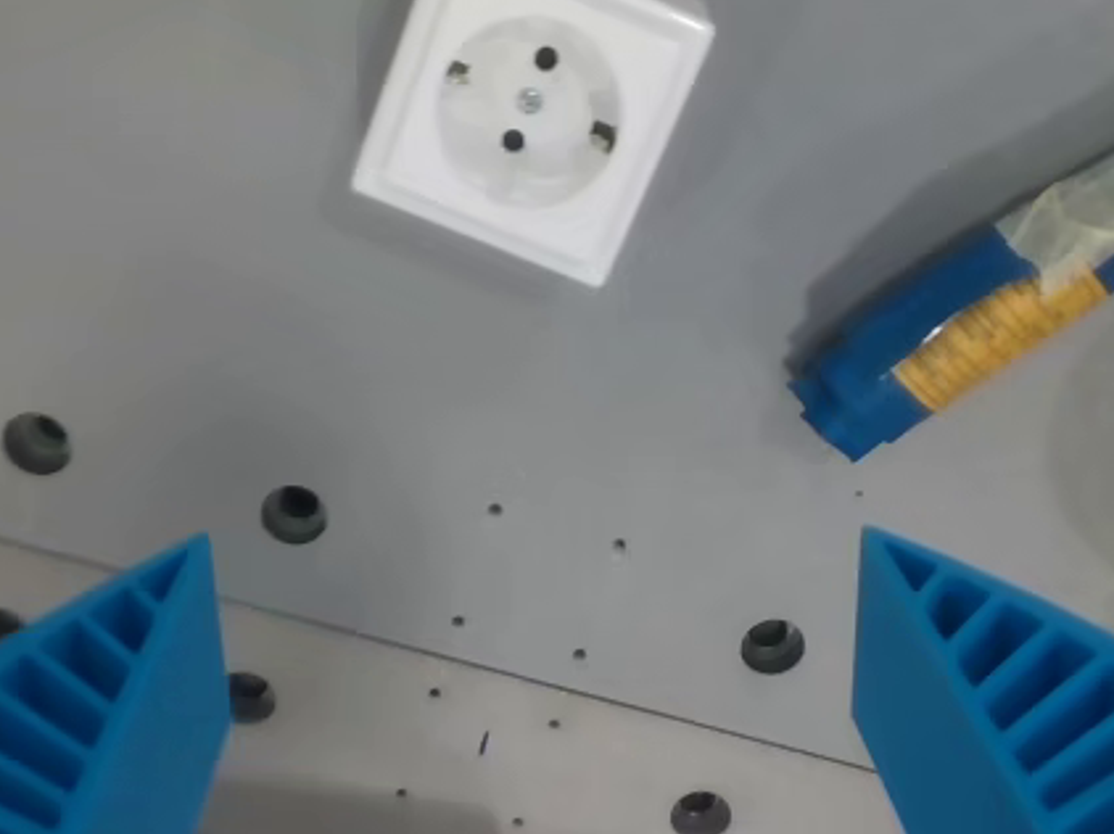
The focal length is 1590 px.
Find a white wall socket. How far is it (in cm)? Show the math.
Pixel: (545, 67)
Endpoints: (401, 40), (663, 145)
Size in the image = sqrt((663 - 401)**2 + (145 - 40)**2) = 282 px
Actual size ~ 6.0 cm
Distance = focal length * actual size / size in the image = 1590 * 6.0 / 282 = 33.8 cm
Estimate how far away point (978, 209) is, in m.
0.403
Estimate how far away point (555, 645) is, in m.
0.458
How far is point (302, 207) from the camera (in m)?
0.402
